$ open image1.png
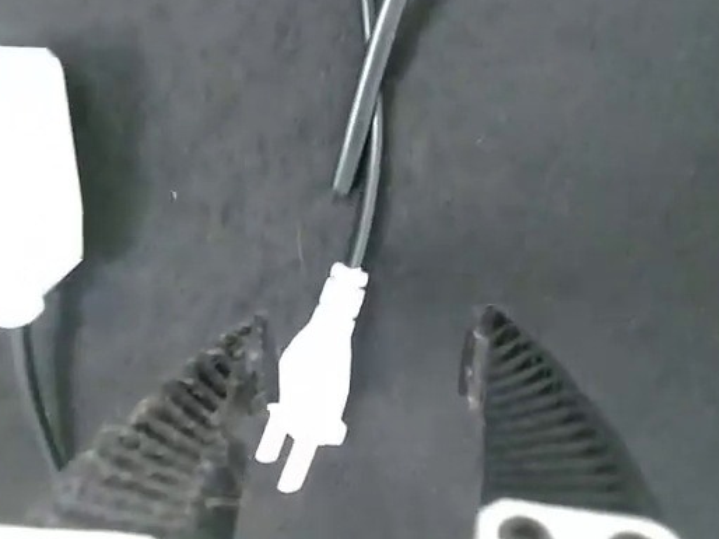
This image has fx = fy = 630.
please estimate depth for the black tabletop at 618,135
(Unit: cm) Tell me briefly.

The black tabletop at 618,135 sits about 15.4 cm away.

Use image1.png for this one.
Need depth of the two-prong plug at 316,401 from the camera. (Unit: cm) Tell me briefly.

I'd say 15.9 cm.

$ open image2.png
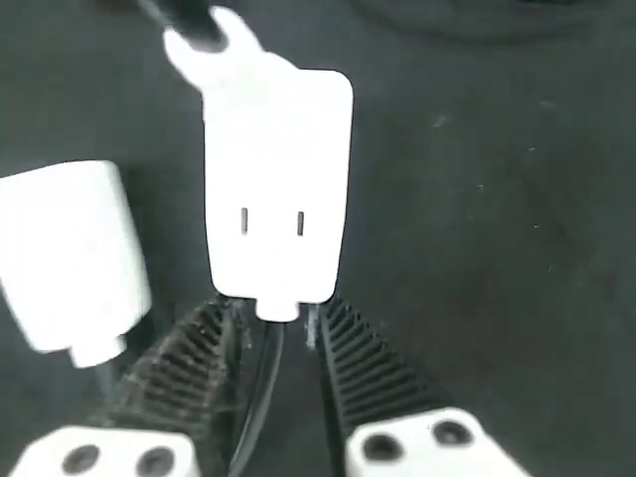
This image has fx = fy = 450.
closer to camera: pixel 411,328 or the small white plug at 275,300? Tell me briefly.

That's the small white plug at 275,300.

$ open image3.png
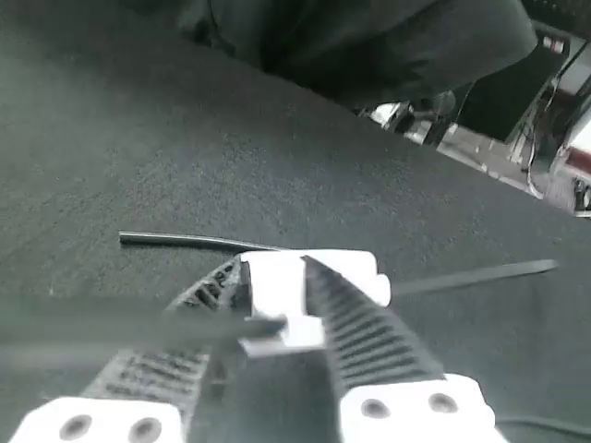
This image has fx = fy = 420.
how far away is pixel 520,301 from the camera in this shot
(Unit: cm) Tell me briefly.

The depth is 22.8 cm.

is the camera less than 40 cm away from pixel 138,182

Yes.

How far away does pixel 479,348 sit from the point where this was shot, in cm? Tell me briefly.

20.7 cm.

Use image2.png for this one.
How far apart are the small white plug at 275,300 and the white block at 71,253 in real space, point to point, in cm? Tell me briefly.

About 6.1 cm apart.

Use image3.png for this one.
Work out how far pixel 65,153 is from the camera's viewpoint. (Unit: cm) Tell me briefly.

Estimated at 25.6 cm.

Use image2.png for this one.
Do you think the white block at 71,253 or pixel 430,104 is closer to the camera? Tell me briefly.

The white block at 71,253 sits closer.

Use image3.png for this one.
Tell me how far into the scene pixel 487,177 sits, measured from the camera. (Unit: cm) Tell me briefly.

Its depth is about 29.3 cm.

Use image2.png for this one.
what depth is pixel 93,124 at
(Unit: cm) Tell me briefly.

14.4 cm or so.

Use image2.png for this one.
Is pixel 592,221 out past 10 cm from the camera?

Yes.

